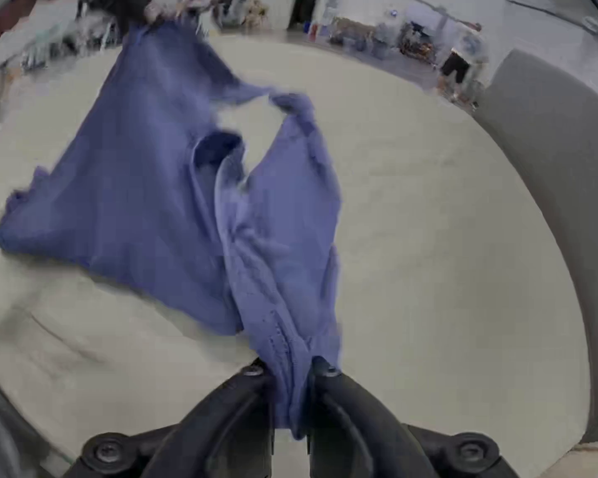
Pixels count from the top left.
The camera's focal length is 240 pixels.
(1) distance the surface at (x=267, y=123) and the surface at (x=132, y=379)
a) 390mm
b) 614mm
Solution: a) 390mm
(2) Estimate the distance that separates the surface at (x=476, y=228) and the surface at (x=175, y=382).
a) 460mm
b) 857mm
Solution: a) 460mm
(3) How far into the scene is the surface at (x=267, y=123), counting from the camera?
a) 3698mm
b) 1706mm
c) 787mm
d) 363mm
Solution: d) 363mm
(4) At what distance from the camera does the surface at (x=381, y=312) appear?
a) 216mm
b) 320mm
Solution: a) 216mm
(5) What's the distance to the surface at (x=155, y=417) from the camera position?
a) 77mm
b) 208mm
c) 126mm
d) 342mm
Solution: c) 126mm
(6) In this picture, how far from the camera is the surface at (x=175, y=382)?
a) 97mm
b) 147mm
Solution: b) 147mm
